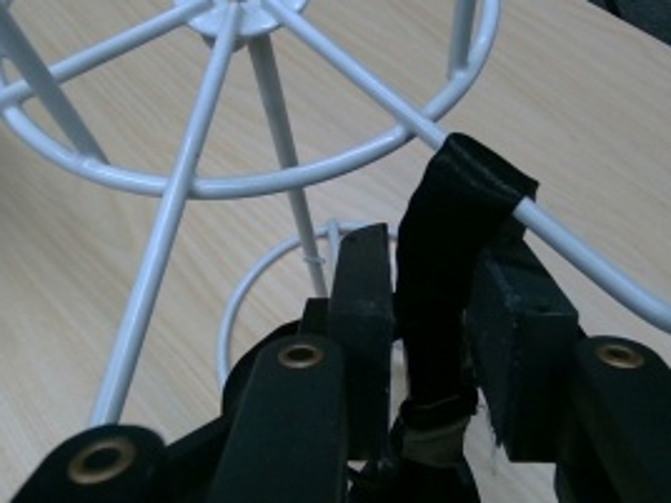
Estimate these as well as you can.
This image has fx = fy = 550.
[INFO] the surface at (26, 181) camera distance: 35.7cm
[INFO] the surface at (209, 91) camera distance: 9.5cm
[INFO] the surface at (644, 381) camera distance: 6.3cm
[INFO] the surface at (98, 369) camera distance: 29.1cm
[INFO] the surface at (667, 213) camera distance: 30.2cm
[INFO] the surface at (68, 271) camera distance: 32.2cm
